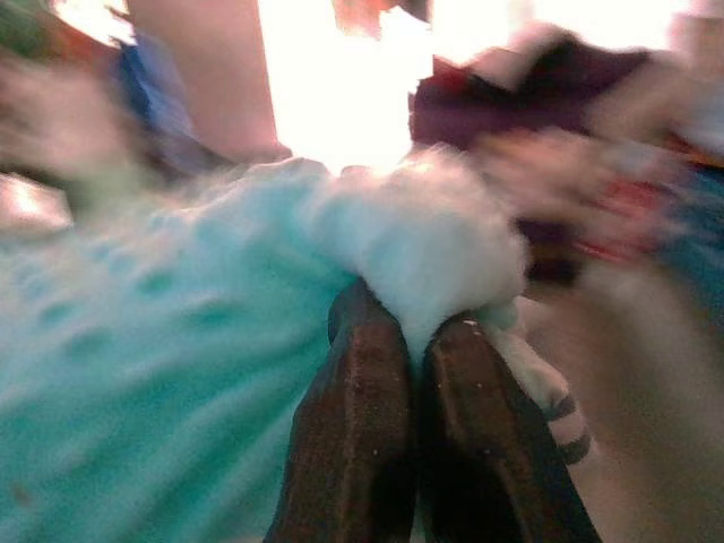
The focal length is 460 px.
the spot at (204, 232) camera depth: 115 mm
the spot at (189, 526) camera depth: 80 mm
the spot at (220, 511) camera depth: 81 mm
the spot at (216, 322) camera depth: 101 mm
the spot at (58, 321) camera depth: 107 mm
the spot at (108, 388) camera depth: 92 mm
